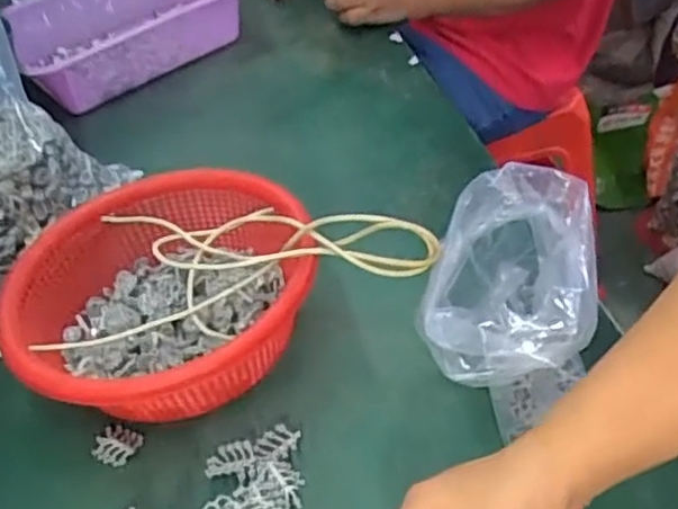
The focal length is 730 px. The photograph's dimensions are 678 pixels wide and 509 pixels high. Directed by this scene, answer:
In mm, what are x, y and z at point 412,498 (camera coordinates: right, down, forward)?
(38, 124, 375)

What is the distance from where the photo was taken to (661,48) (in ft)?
4.892

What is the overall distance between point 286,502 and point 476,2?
66.9 centimetres

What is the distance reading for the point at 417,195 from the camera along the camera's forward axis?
0.673m

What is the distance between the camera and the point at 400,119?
78.3 centimetres

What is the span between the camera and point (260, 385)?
55.2cm

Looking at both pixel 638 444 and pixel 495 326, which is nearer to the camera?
pixel 638 444

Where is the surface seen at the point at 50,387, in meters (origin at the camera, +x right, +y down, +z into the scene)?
(-0.183, 0.085, 0.487)

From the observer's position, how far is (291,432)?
1.706 ft

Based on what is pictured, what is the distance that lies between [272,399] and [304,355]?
46mm

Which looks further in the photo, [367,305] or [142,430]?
[367,305]

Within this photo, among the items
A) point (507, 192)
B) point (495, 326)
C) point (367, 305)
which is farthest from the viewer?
point (367, 305)

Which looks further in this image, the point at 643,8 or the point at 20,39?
the point at 643,8

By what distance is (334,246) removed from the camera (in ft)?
1.612

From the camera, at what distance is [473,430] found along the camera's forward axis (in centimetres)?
50.1

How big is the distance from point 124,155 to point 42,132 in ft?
0.480

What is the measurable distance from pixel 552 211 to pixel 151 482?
1.097ft

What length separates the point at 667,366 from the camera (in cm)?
33.5

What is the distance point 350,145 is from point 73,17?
523 millimetres

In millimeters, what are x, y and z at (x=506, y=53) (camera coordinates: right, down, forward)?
(238, -284, 1011)

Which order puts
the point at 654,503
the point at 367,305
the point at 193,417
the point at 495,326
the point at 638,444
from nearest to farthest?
1. the point at 638,444
2. the point at 495,326
3. the point at 654,503
4. the point at 193,417
5. the point at 367,305

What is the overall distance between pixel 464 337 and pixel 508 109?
2.442 feet

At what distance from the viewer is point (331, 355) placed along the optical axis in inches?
22.51
